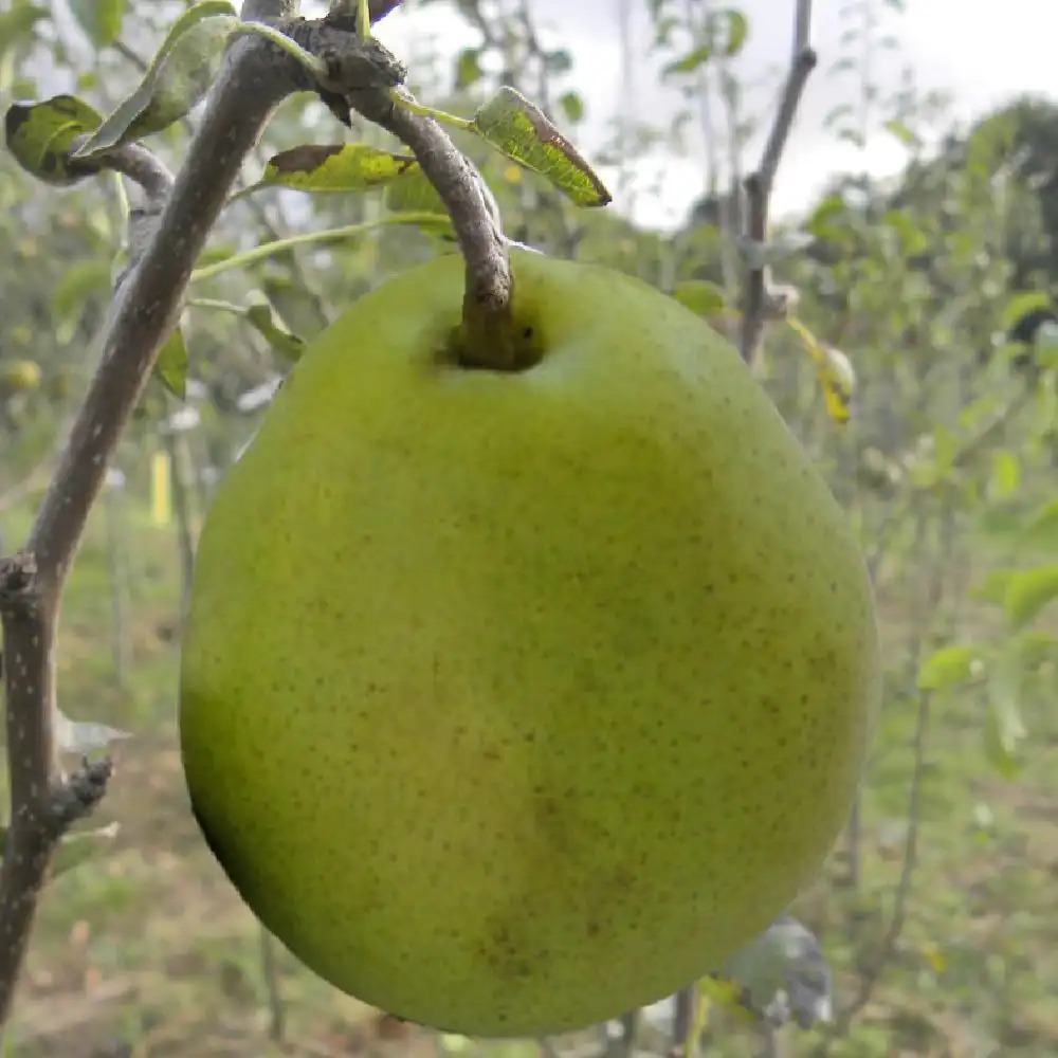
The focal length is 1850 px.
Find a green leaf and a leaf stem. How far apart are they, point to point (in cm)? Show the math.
Green leaf: at (335, 168), depth ≈ 24.6 cm
Leaf stem: at (307, 241), depth ≈ 27.3 cm
Gap in the image plane ≈ 0.9 cm
Depth gap = 27.3 - 24.6 = 2.7 cm
Distance = √(gap in the image plane² + depth gap²) = √(0.9² + 2.7²) = 2.8 cm
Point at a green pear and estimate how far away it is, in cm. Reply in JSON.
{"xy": [524, 656], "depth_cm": 21.2}
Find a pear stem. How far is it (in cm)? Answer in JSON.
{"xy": [466, 223], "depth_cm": 21.4}
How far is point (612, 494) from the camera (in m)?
0.22
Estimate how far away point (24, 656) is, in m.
0.23
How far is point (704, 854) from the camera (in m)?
0.22
